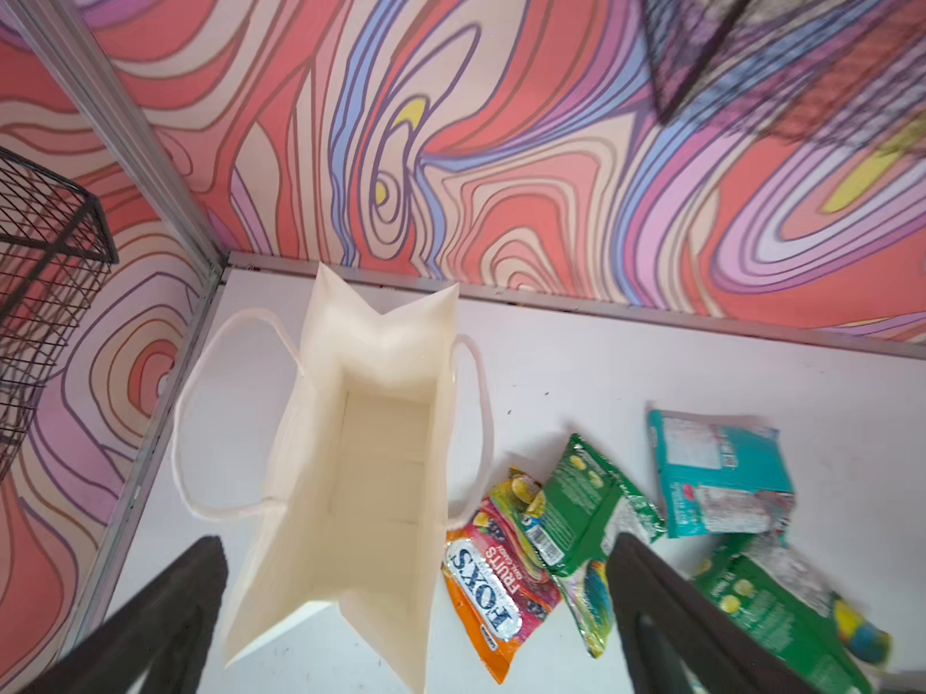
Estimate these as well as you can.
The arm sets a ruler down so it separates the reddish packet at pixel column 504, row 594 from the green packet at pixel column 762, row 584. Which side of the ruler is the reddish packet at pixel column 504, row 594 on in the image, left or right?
left

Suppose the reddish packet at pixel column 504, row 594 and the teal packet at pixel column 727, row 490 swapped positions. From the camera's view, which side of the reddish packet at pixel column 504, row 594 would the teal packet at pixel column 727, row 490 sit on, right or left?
left

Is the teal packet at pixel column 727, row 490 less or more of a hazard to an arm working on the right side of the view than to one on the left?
more

